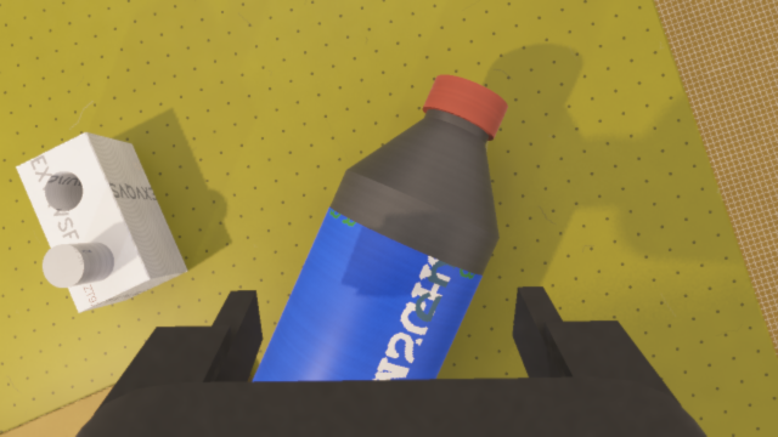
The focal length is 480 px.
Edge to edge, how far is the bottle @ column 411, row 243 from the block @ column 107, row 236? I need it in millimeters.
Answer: 57 mm
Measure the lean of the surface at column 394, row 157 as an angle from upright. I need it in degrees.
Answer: 43°
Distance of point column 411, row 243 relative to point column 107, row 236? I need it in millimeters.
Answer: 131 mm
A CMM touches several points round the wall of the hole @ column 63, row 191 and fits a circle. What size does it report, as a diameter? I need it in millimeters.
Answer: 17 mm
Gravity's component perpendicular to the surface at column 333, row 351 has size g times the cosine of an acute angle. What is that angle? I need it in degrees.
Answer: 9°
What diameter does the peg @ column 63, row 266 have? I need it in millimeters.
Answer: 17 mm
